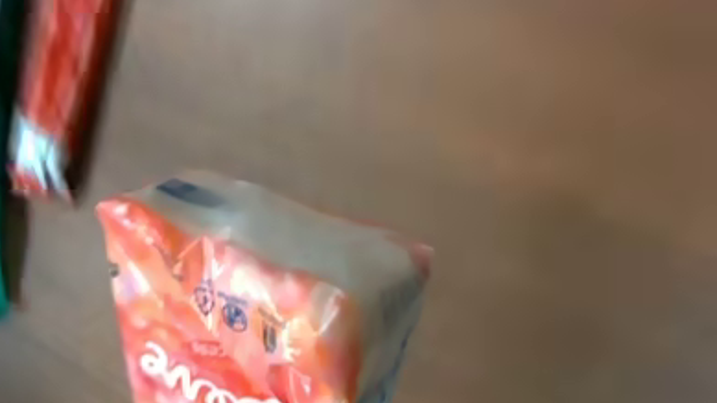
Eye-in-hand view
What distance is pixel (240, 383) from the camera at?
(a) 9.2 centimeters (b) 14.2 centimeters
(a) 9.2 centimeters

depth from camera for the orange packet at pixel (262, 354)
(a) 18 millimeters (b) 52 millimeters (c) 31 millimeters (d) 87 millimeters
(d) 87 millimeters

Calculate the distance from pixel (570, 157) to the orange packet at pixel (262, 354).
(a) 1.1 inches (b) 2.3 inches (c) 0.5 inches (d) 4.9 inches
(d) 4.9 inches

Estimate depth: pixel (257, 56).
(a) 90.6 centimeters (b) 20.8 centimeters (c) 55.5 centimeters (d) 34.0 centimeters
(b) 20.8 centimeters

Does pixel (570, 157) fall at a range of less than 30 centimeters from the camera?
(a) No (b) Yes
(b) Yes

